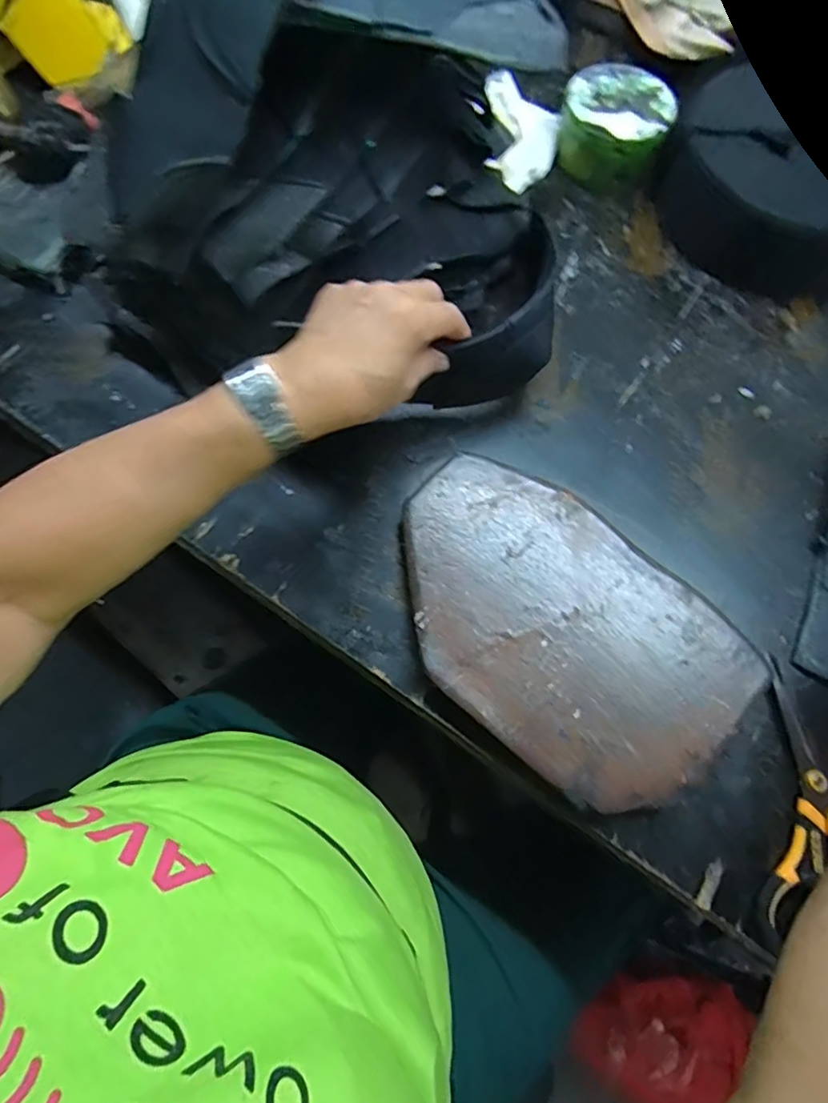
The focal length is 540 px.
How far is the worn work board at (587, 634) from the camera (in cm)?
38.7
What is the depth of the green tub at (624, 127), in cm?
53.3
